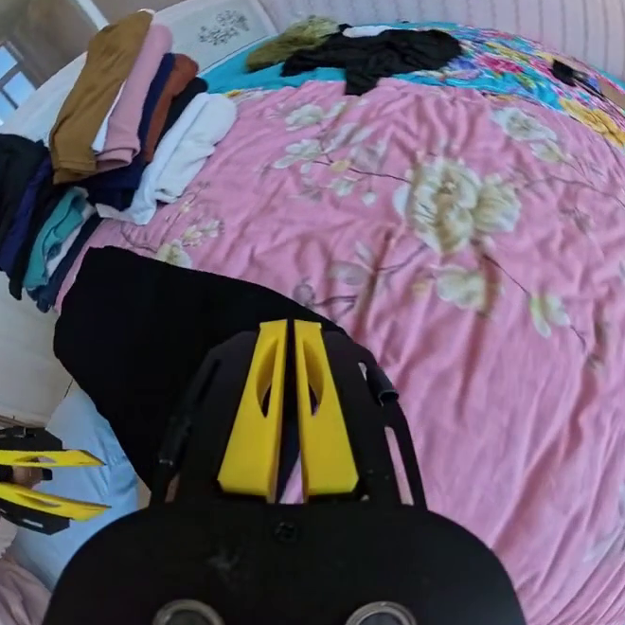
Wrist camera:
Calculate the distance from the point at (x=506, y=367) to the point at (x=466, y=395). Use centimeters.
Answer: Approximately 4.0 centimeters.
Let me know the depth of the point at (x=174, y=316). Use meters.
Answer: Approximately 0.256 meters.
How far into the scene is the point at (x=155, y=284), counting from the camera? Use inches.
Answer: Approximately 11.1 inches.
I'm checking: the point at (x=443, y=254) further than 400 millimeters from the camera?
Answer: No.
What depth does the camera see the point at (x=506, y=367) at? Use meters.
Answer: Approximately 0.176 meters.
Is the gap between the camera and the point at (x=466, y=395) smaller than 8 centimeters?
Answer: No.
